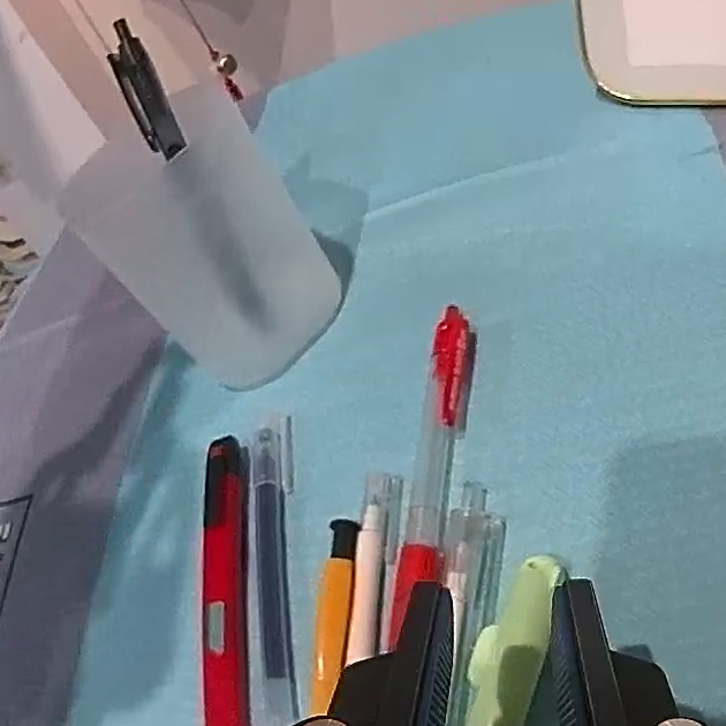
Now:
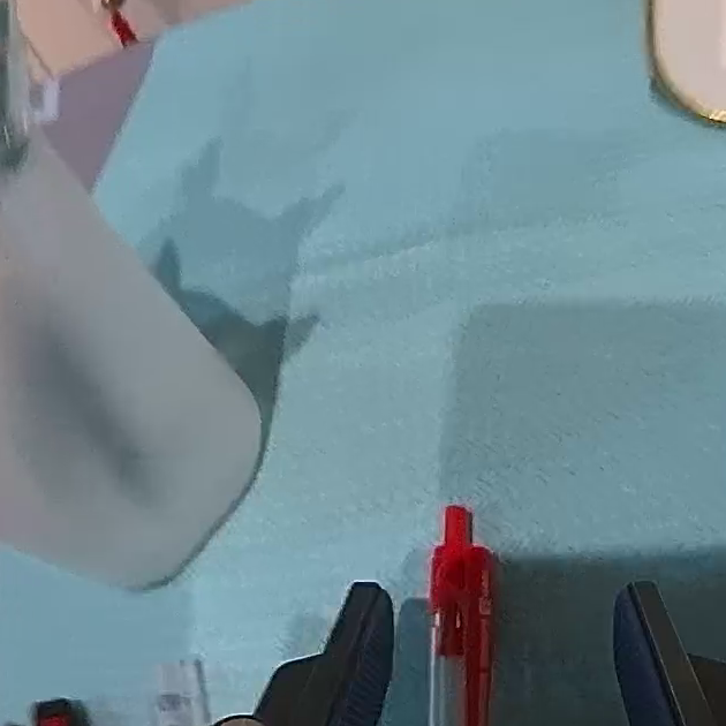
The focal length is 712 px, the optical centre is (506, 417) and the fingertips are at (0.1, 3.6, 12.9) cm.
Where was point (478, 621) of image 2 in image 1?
[455, 351]
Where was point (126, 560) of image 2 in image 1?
[244, 365]
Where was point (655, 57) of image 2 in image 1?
[590, 67]
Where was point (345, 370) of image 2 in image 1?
[393, 253]
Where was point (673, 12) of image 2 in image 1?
[594, 35]
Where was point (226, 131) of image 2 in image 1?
[314, 145]
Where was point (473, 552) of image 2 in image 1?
[458, 319]
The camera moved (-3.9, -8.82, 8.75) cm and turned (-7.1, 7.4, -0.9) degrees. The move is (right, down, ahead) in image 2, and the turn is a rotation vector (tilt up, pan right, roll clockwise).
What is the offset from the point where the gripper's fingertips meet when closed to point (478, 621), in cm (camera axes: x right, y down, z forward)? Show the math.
In image 1: (455, 351)
Lens distortion: small
With the camera's turn undone = (455, 351) rotated by (7.1, -7.4, 0.9) degrees = (361, 257)
Parallax in y = 257 − 621 = -364 px
Pixels from centre = 257 − 417 = -160 px
Depth = (focal length × move down − pixels from centre × move ahead) / parallax = (712 × (-8.82) − (-160) × 8.75) / (-364) = (-6279.84 − (-1400)) / (-364) = -4879.84 / (-364) = 13.4 cm
Right of the camera ≈ -0.5 cm
Down from the camera ≈ 4.0 cm
From the fingertips = (right, down, depth) − fingertips = (-0.5, 4.0, 13.4) − (0.1, 3.6, 12.9) = (-0.6, 0.4, 0.5) cm
Between the fingers? yes
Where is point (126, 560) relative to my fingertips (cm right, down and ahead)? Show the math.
In image 1: (244, 365)
Lens distortion: too large to triangulate
Estimated depth ≈ 14.4 cm
Right of the camera ≈ -8.7 cm
Down from the camera ≈ 3.3 cm
From the fingertips = (right, down, depth) − fingertips = (-8.7, 3.3, 14.4) − (0.1, 3.6, 12.9) = (-8.8, -0.3, 1.5) cm
Between the fingers? no
